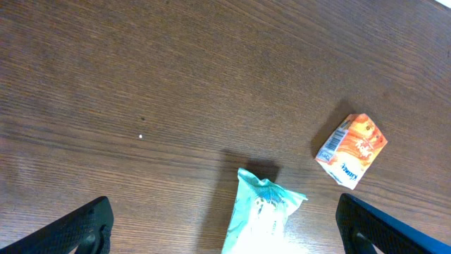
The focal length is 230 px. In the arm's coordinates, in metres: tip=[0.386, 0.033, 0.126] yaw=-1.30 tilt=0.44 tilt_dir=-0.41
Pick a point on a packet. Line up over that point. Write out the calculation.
Packet: at (351, 148)
Where the gripper would land: (185, 145)
Gap right in the image ≈ 0.182 m
Gap up in the image ≈ -0.008 m
Image right, in the arm's axes = (cos(yaw), sin(yaw)) = (cos(-1.30), sin(-1.30)) = (0.267, -0.964)
Image up, in the arm's axes = (-sin(yaw), cos(yaw)) = (0.964, 0.267)
Move = gap right · image right + gap up · image up = 0.182 · (0.267, -0.964) + (-0.008) · (0.964, 0.267) = (0.041, -0.178) m
Goal = tip + move = (0.386, 0.033) + (0.041, -0.178) = (0.427, -0.145) m
Distance to move = √(0.041² + (-0.178)²) = 0.183 m
Lined up to begin with (within 0.02 m)? 0.183 ≥ 0.02, so no
